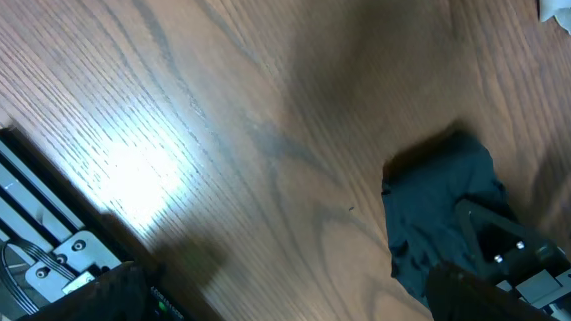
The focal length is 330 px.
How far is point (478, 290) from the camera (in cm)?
7.3
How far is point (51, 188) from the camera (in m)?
0.278
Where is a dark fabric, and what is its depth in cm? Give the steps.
Location: (455, 176)
Endpoints: (409, 169), (471, 260)
Apparent size = sqrt((471 - 409)**2 + (260 - 169)**2) = 110 px
True size ~ 10.8 cm
Depth = focal length * true size / apparent size = 330 * 10.8 / 110 = 32.4 cm
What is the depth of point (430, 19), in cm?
31.9
